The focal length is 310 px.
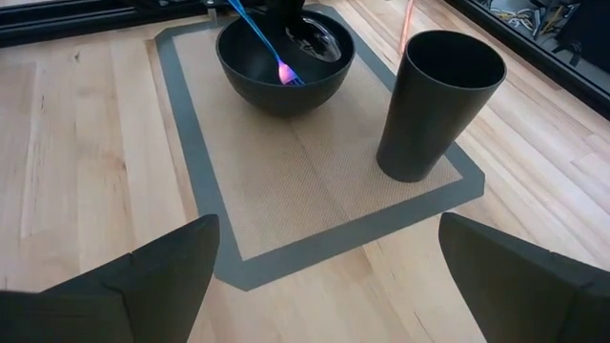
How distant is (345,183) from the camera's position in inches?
12.64

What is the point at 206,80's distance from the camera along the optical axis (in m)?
0.41

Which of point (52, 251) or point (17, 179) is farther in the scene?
point (17, 179)

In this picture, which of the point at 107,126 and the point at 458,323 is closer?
the point at 458,323

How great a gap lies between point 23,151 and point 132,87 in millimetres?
136

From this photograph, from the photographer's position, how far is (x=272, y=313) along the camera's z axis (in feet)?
0.81

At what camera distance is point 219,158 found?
332 millimetres

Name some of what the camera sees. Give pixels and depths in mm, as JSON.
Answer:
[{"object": "grey-edged mat", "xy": [192, 143], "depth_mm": 343}, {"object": "dark bowl", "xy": [250, 90], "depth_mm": 307}, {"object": "dark upright cup", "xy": [438, 106], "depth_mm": 233}]

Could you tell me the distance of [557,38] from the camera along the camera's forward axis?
2.01 m

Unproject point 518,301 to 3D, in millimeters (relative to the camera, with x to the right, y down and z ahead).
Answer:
(52, 30, 73)

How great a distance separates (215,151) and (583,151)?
1.407 ft

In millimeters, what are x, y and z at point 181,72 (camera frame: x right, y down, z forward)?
(-163, -136, 414)

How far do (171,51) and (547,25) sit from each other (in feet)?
8.84

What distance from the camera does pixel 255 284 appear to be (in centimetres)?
25.8

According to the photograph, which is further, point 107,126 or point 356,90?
point 356,90

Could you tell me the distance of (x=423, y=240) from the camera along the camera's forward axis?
0.944 feet

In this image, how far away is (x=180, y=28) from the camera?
1.561 ft

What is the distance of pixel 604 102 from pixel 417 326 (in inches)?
15.82
